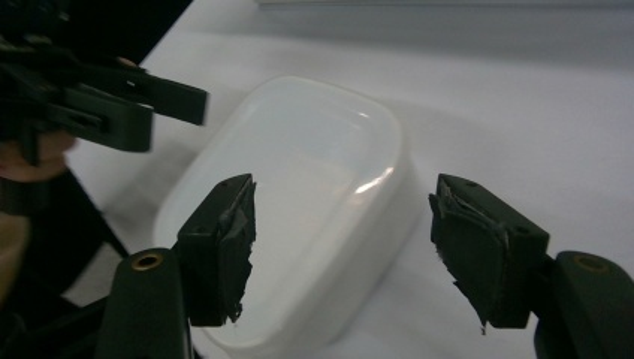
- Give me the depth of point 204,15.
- Close to 17.5 inches.
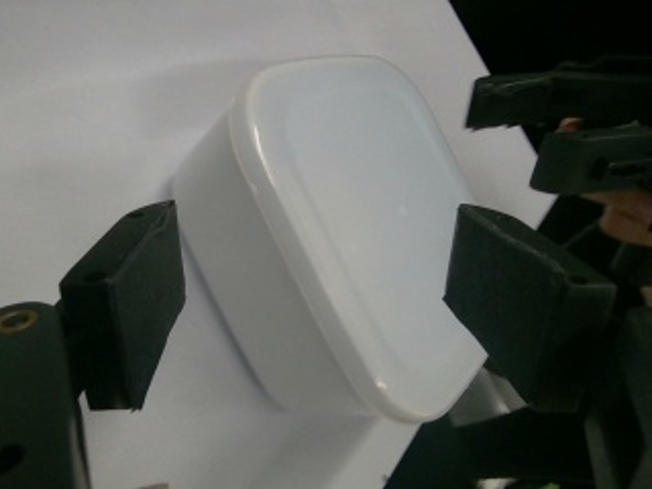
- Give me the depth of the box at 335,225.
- Close to 5.3 inches.
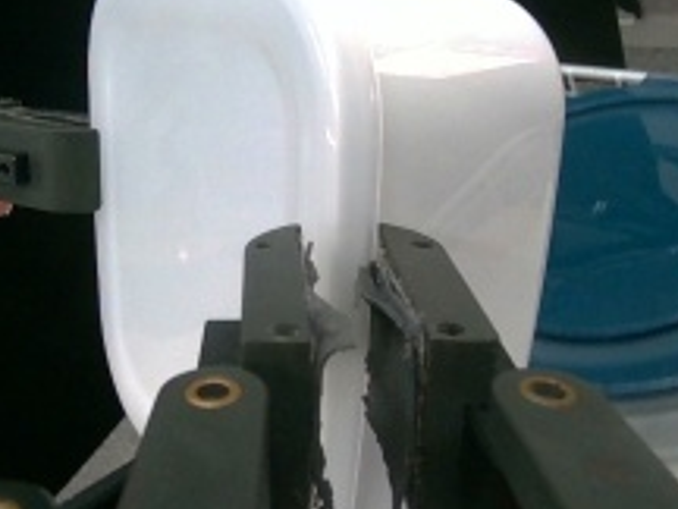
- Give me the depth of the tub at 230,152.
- Close to 5.9 inches.
